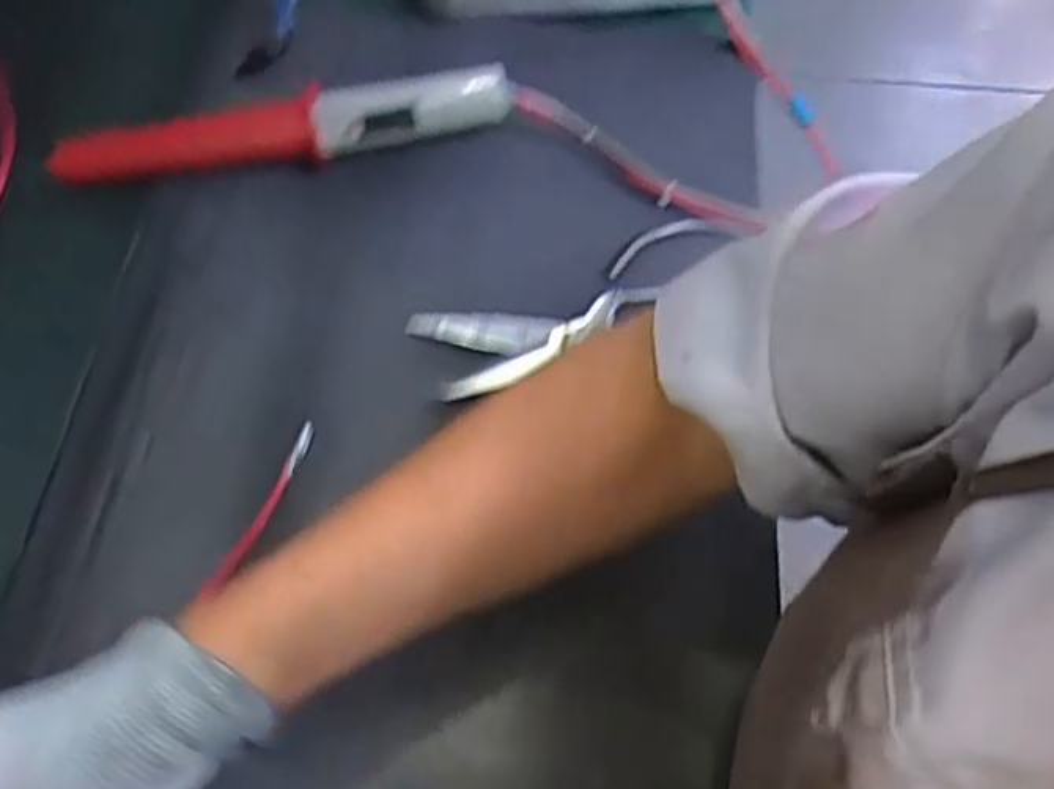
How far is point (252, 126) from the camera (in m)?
0.521
